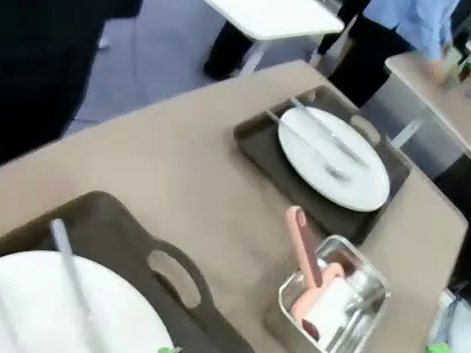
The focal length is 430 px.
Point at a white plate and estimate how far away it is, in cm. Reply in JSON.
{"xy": [364, 192], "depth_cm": 78.7}
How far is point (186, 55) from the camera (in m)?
2.294
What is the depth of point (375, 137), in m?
0.963
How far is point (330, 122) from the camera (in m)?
0.864
